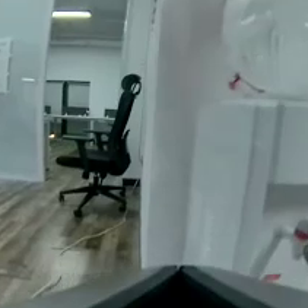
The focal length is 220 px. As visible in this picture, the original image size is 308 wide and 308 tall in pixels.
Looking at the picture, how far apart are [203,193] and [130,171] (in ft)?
6.506

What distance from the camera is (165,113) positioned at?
49.6 cm

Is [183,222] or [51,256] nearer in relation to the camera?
[183,222]

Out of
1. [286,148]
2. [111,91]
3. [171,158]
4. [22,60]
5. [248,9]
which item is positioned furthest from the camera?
[111,91]

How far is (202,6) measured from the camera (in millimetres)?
462

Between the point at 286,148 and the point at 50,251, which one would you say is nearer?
the point at 286,148

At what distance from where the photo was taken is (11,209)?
5.180ft

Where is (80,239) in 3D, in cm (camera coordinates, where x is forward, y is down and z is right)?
(128.5, 53.3, -45.8)

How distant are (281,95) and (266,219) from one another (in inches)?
7.56

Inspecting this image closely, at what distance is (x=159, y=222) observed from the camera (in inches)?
20.78

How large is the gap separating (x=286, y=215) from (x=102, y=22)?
3.223 meters

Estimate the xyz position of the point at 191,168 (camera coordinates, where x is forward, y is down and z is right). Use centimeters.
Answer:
(48.1, 3.3, 8.4)

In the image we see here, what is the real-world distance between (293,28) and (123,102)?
1.519 metres

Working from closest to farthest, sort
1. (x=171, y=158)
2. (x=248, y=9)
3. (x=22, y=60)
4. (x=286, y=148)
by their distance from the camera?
(x=286, y=148), (x=248, y=9), (x=171, y=158), (x=22, y=60)

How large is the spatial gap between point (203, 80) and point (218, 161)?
24.5 centimetres

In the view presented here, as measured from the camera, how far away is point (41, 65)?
213.9 centimetres

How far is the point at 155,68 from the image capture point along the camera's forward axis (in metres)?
0.496

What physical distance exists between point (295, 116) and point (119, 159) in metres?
1.607

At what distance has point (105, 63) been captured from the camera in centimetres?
344.6

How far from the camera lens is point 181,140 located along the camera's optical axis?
0.503 meters

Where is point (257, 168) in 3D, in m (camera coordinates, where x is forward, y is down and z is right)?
(0.230, 0.016, 0.116)

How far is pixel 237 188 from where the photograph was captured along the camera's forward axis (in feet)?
0.854
